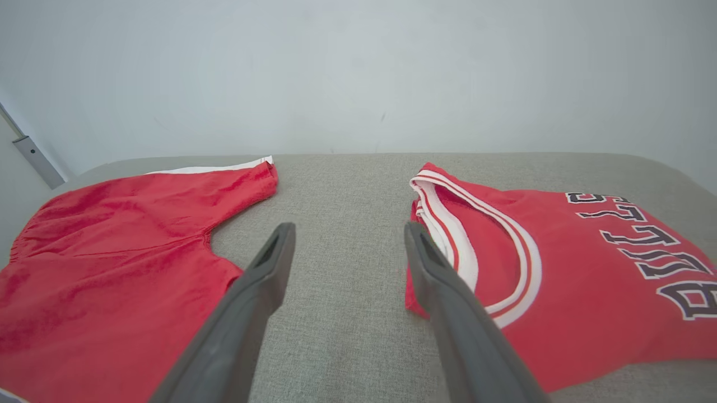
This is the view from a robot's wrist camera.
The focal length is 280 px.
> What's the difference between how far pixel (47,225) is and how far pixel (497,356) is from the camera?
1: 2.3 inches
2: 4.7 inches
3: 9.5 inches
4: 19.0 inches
3
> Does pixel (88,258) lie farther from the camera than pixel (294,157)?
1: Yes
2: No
2
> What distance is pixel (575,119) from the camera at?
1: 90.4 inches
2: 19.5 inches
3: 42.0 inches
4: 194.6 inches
2
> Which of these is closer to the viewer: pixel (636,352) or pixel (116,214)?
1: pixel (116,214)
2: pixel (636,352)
2
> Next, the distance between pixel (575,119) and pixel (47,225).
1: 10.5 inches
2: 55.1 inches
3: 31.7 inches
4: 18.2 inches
3
